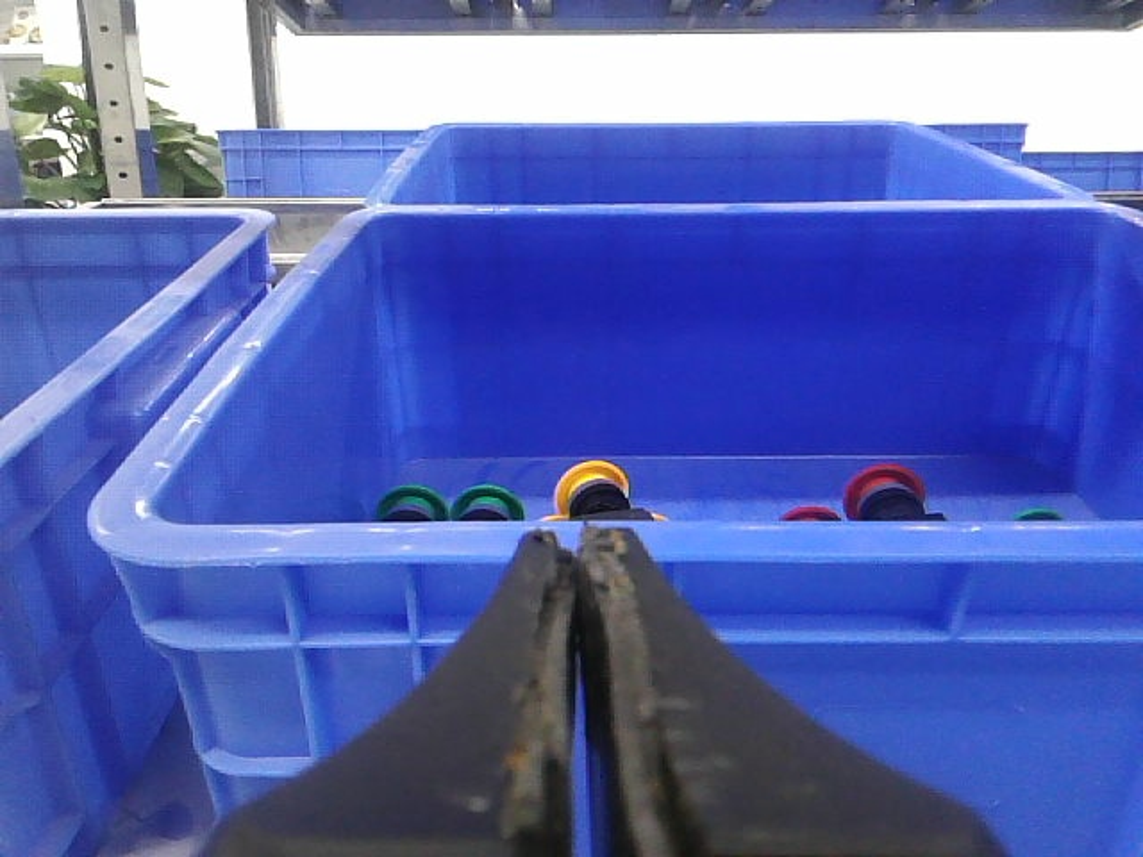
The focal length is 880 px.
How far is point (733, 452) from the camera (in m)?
0.545
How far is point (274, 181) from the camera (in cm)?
141.5
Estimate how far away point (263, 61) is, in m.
2.066
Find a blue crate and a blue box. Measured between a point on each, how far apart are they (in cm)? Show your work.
Blue crate: at (268, 161), depth: about 140.5 cm
Blue box: at (792, 161), depth: about 76.6 cm
Offset across the image: about 69.3 cm
Depth offset = 140.5 - 76.6 = 63.9 cm
Total distance = sqrt(offset across the image^2 + depth offset^2) = sqrt(69.3^2 + 63.9^2) = 94.3 cm
